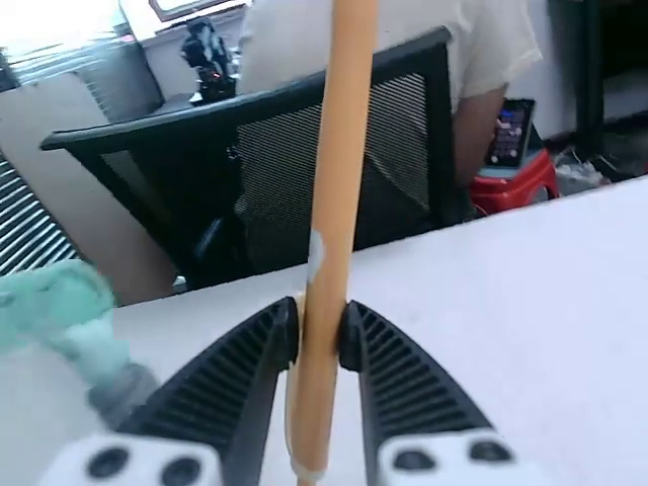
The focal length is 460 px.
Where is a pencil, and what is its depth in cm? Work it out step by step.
Position in the image: (329, 223)
Edges: (311, 239), (352, 244)
Size in pixels = sqrt((352 - 311)^2 + (244 - 239)^2) = 41 px
Real size: about 1.2 cm
Depth = focal length * real size / size in pixels = 460 * 1.2 / 41 = 13.5 cm
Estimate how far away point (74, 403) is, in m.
0.410
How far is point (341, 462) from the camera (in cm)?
29.2
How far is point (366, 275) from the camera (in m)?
0.471
